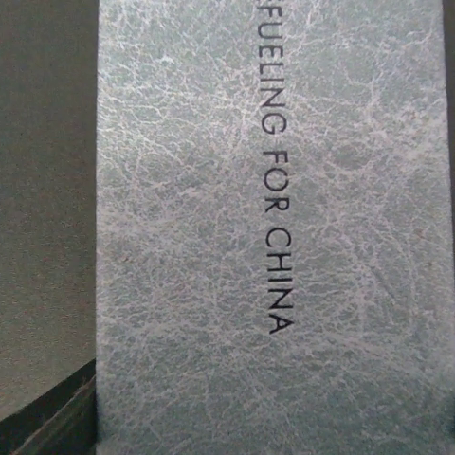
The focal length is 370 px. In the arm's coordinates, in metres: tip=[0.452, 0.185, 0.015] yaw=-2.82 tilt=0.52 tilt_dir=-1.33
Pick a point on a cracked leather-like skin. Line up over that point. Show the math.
Cracked leather-like skin: at (357, 378)
Spot straight below the gripper: (277, 357)
Gap right in the picture ≈ 0.013 m
Gap up in the picture ≈ 0.004 m
Picture right, in the arm's axes = (cos(yaw), sin(yaw)) = (cos(-2.82), sin(-2.82)) = (-0.949, -0.316)
Picture up, in the arm's axes = (-sin(yaw), cos(yaw)) = (0.316, -0.949)
Move = gap right × picture right + gap up × picture up = 0.013 × (-0.949, -0.316) + 0.004 × (0.316, -0.949) = (-0.011, -0.008) m
Goal = tip + move = (0.452, 0.185) + (-0.011, -0.008) = (0.441, 0.177) m
Length of the move = √((-0.011)² + (-0.008)²) = 0.014 m
Lined up to begin with (within 0.02 m)? 0.014 < 0.02, so yes
